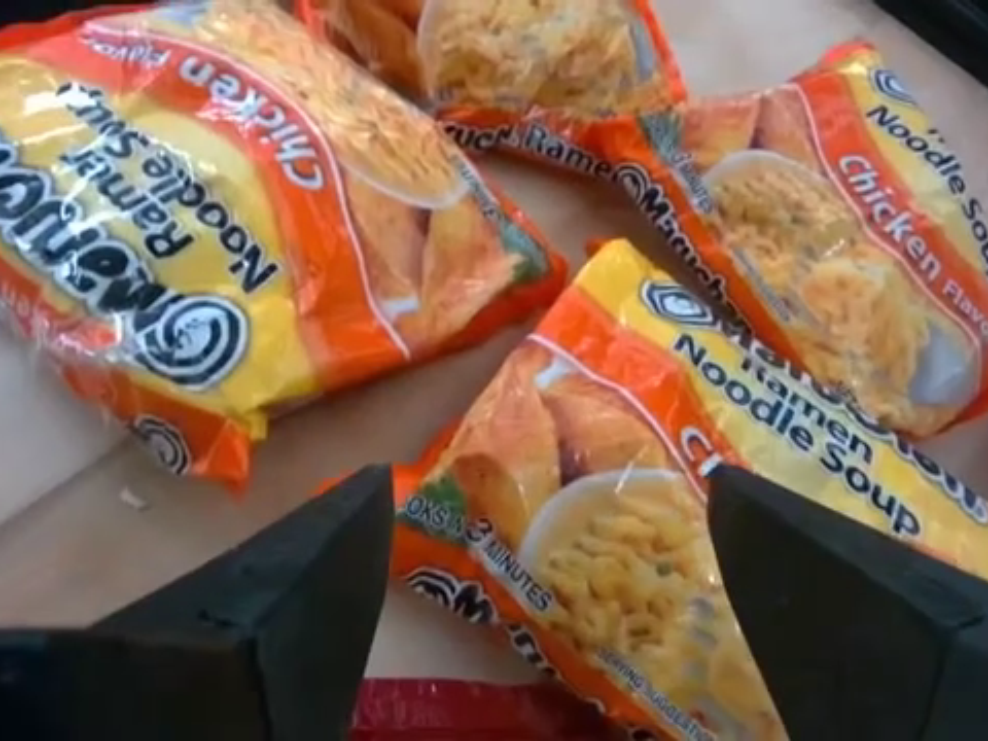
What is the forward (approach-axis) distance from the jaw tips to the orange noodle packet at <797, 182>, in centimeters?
10.4

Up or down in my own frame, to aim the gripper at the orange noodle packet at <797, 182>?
up

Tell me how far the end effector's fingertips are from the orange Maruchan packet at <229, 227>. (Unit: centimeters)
8.3

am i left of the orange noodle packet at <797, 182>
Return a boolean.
True

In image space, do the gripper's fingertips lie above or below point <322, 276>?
Below

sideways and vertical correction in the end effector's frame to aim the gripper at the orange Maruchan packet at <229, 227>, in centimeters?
6.3 left / 3.8 up

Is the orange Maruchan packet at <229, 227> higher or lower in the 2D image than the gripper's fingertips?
Higher

